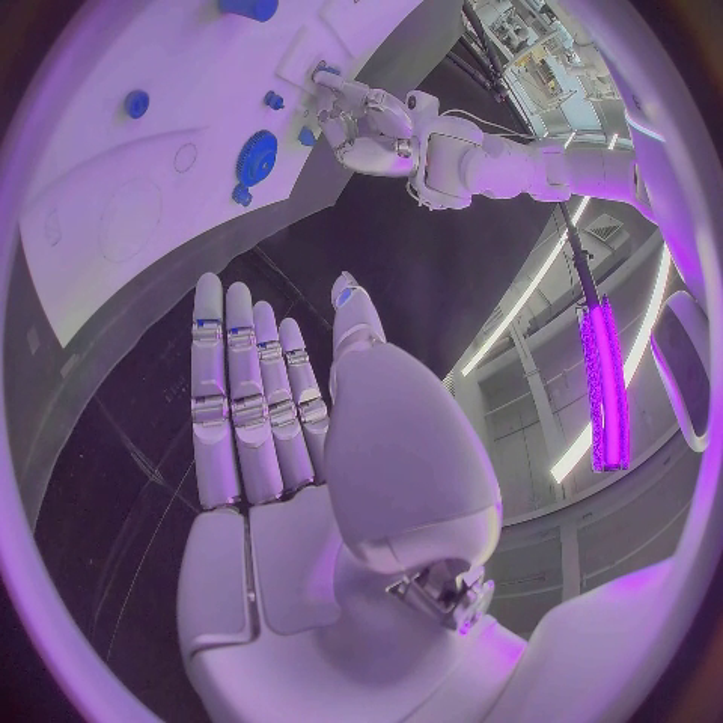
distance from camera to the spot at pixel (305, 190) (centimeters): 38.4
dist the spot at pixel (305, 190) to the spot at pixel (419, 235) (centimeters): 69.9
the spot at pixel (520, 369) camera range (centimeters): 207.0
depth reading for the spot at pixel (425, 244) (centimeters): 92.5
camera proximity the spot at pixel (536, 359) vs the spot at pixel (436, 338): spot at pixel (436, 338)
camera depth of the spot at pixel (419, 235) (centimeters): 90.1
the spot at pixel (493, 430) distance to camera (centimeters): 217.2
